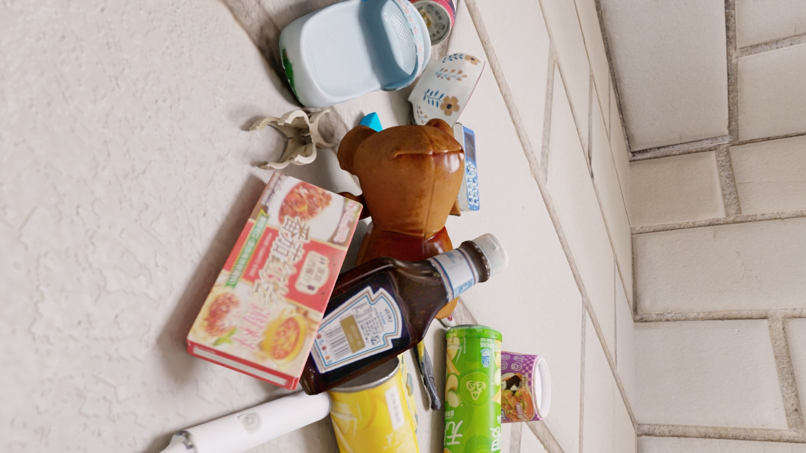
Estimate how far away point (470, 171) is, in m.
0.817
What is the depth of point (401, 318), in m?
0.445
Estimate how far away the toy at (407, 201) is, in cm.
53.7
